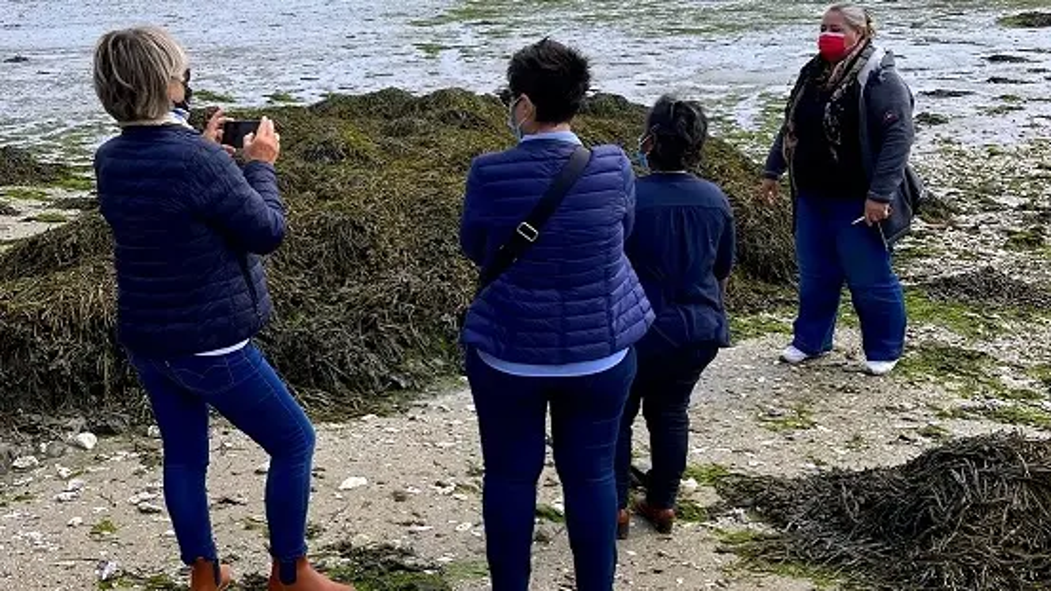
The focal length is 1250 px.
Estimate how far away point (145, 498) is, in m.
4.988
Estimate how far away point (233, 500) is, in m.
4.961
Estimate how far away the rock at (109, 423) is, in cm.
577.0
